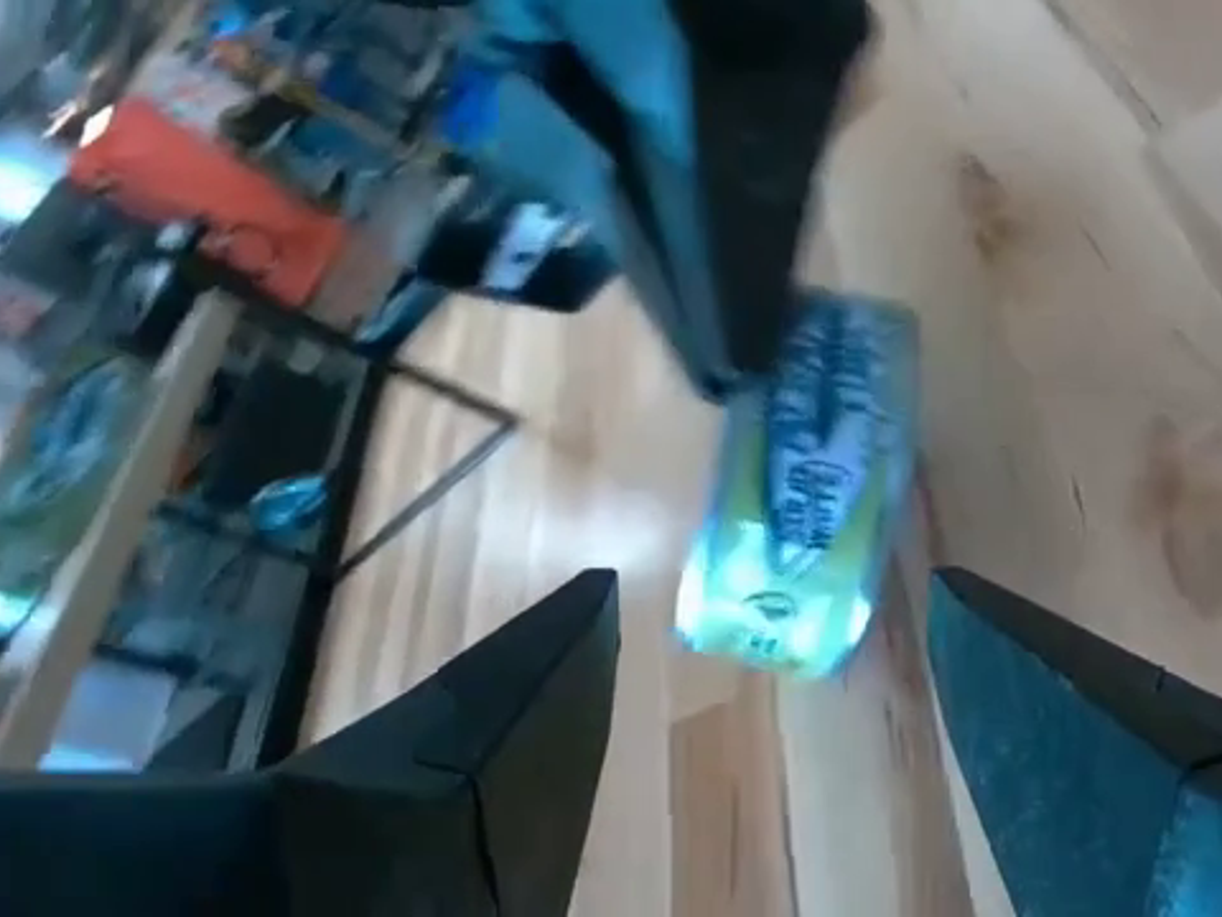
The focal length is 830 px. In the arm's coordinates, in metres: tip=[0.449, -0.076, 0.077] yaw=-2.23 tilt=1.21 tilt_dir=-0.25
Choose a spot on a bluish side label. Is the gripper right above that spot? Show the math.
Bluish side label: at (810, 472)
Going straight down, the gripper lands at: (1087, 760)
Offset right in the picture ≈ -0.003 m
Offset up in the picture ≈ 0.032 m
Picture right, in the arm's axes = (cos(yaw), sin(yaw)) = (cos(-2.23), sin(-2.23)) = (-0.612, -0.790)
Picture up, in the arm's axes = (-sin(yaw), cos(yaw)) = (0.790, -0.612)
Move = offset right × picture right + offset up × picture up = -0.003 × (-0.612, -0.790) + 0.032 × (0.790, -0.612) = (0.027, -0.017) m
Target = tip + move = (0.449, -0.076) + (0.027, -0.017) = (0.476, -0.093) m
Length of the move = √(0.027² + (-0.017)²) = 0.032 m
Lined up (within 0.02 m)? 0.032 ≥ 0.02, so no
